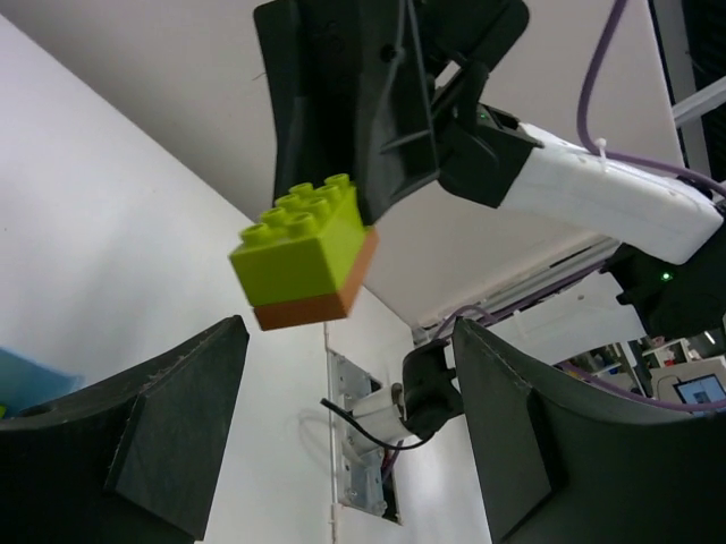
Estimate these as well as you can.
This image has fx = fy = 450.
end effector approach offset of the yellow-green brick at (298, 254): 0.8 cm
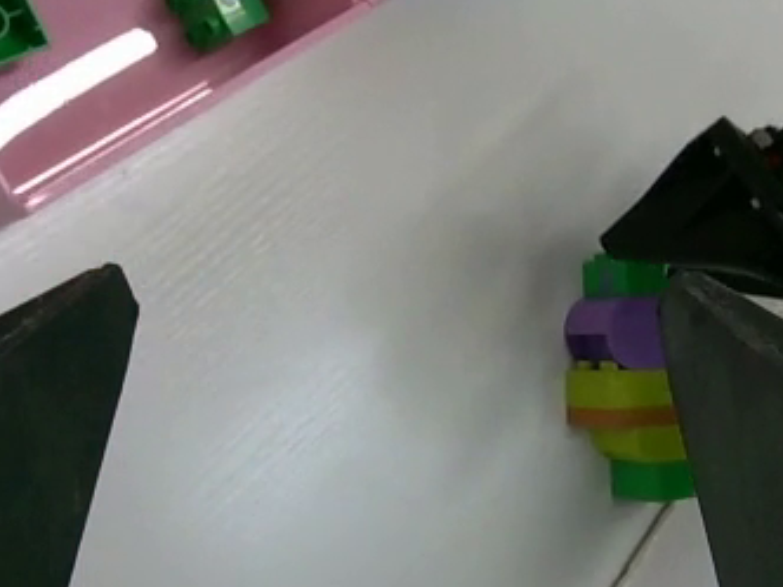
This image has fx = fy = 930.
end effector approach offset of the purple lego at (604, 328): 15.9 cm
